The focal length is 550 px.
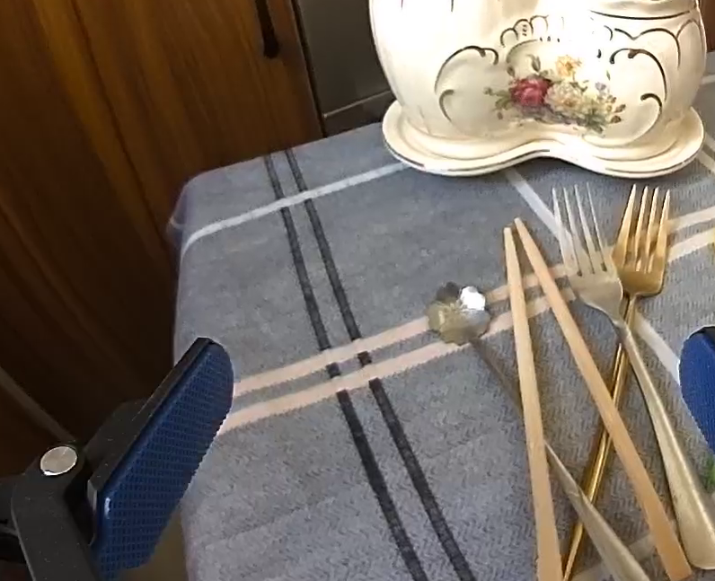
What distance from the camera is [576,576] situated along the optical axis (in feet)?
0.532

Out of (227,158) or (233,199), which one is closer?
(233,199)

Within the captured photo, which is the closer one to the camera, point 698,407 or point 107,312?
point 698,407

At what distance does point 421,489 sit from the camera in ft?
0.648

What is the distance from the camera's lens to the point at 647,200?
10.41 inches

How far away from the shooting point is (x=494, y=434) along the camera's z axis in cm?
20.7

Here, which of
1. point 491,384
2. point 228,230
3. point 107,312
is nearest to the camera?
point 491,384

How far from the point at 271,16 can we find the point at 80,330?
0.400 metres

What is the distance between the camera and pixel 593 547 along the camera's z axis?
6.57 inches

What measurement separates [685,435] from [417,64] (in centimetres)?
20.2

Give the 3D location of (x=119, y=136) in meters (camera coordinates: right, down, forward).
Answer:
(-0.221, -0.128, 0.456)

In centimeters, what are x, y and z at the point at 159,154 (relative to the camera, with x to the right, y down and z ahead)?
(-18.9, -11.9, 48.4)

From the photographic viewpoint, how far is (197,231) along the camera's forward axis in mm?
323

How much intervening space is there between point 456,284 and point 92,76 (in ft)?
1.181

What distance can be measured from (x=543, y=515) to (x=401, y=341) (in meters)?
0.102

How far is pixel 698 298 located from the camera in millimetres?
222

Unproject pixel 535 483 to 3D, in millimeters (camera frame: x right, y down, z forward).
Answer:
(58, 69, 178)

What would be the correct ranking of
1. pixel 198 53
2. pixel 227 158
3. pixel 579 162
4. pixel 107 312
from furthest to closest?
pixel 107 312
pixel 227 158
pixel 198 53
pixel 579 162

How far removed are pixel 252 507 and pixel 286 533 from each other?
0.73 inches

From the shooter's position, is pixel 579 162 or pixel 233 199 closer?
pixel 579 162

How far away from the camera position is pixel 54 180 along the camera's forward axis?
0.455 m

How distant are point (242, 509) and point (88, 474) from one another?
0.461 feet

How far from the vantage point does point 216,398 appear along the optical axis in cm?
11.1
